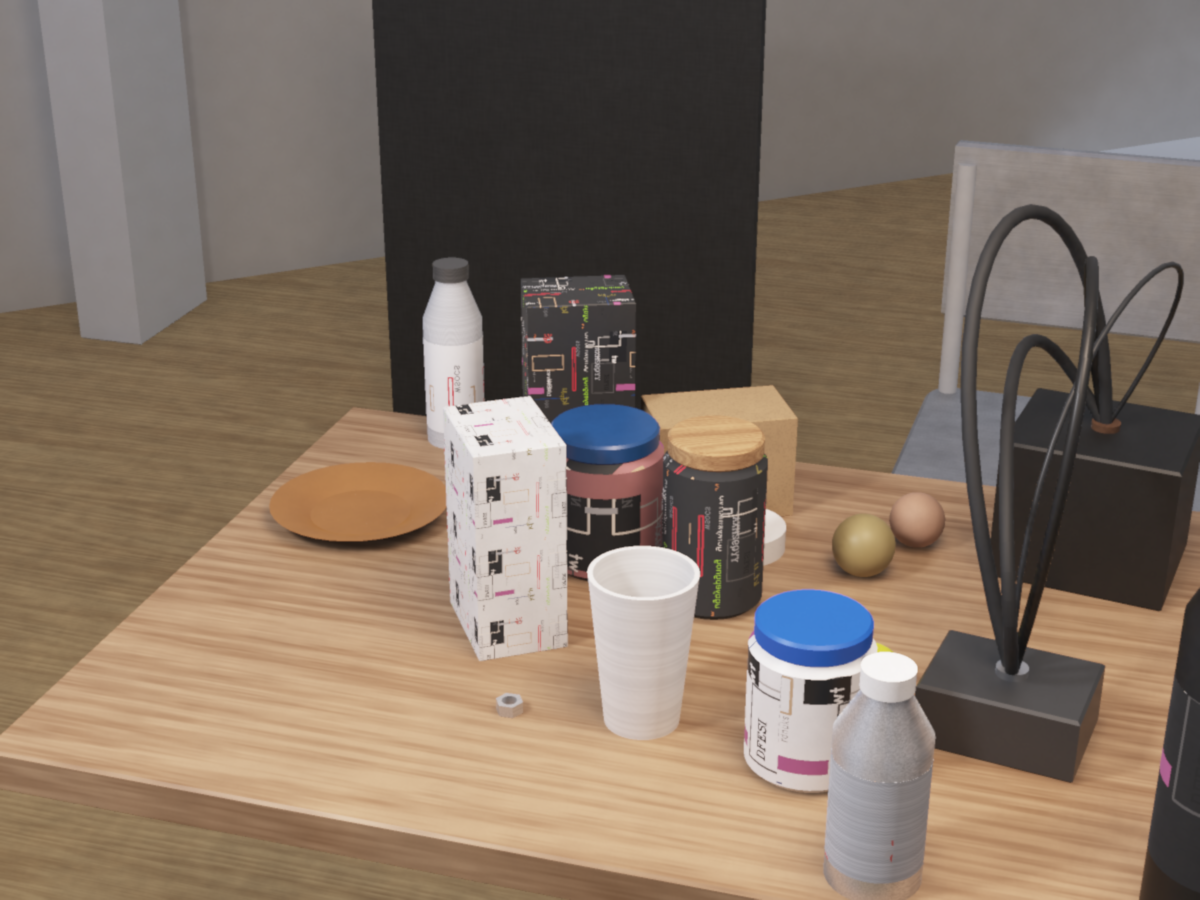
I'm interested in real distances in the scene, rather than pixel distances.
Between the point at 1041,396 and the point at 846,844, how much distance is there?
0.507 m

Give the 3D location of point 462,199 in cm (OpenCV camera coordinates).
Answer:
(-26.3, -47.9, 339.8)

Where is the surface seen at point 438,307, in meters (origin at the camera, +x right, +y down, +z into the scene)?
(-0.137, -0.120, 1.501)

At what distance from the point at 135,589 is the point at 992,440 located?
1509 millimetres

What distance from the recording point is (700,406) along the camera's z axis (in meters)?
1.414

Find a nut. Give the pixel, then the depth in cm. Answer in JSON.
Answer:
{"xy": [509, 705], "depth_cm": 116.1}

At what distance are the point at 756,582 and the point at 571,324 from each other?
0.255 m

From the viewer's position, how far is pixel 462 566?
4.072ft

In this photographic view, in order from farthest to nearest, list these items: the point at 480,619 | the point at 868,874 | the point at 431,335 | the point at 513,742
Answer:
the point at 431,335 > the point at 480,619 > the point at 513,742 > the point at 868,874

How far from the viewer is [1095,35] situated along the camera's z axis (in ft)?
18.353

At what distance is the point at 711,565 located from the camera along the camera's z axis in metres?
1.254

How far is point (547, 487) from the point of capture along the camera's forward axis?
1.188 m

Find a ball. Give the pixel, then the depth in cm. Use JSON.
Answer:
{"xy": [917, 519], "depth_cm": 135.6}

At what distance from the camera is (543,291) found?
1398 mm

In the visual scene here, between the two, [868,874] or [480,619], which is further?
[480,619]

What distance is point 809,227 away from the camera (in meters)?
5.034

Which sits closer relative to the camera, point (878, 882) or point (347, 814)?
point (878, 882)

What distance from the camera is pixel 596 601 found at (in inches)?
43.55

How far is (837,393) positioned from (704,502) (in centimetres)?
273.8
